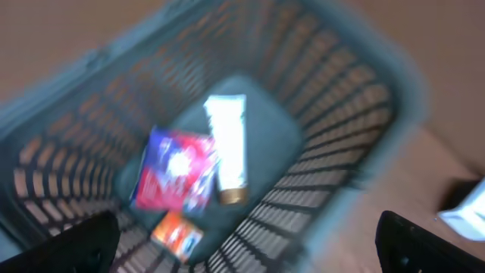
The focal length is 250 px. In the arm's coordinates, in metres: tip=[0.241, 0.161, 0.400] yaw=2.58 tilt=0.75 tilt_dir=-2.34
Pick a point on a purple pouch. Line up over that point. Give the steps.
Purple pouch: pixel (173, 174)
Spot straight below the gripper: (204, 209)
Offset right in the image ≈ -0.054 m
Offset up in the image ≈ 0.057 m
Image right, in the arm's axes = (cos(yaw), sin(yaw)) = (cos(2.58), sin(2.58)) = (-0.846, 0.533)
Image up, in the arm's axes = (-sin(yaw), cos(yaw)) = (-0.533, -0.846)
Move = offset right × image right + offset up × image up = -0.054 × (-0.846, 0.533) + 0.057 × (-0.533, -0.846) = (0.015, -0.077) m
Target = tip + move = (0.241, 0.161) + (0.015, -0.077) = (0.256, 0.084) m
Distance to move = √(0.015² + (-0.077)²) = 0.078 m
Already lined up (within 0.02 m)? 0.078 ≥ 0.02, so no
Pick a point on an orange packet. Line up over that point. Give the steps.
Orange packet: pixel (178, 233)
Spot straight below the gripper: (204, 209)
Offset right in the image ≈ -0.042 m
Offset up in the image ≈ -0.039 m
Image right, in the arm's axes = (cos(yaw), sin(yaw)) = (cos(2.58), sin(2.58)) = (-0.846, 0.533)
Image up, in the arm's axes = (-sin(yaw), cos(yaw)) = (-0.533, -0.846)
Move = offset right × image right + offset up × image up = -0.042 × (-0.846, 0.533) + (-0.039) × (-0.533, -0.846) = (0.056, 0.011) m
Target = tip + move = (0.241, 0.161) + (0.056, 0.011) = (0.297, 0.172) m
Distance to move = √(0.056² + 0.011²) = 0.057 m
Already lined up (within 0.02 m)? 0.057 ≥ 0.02, so no
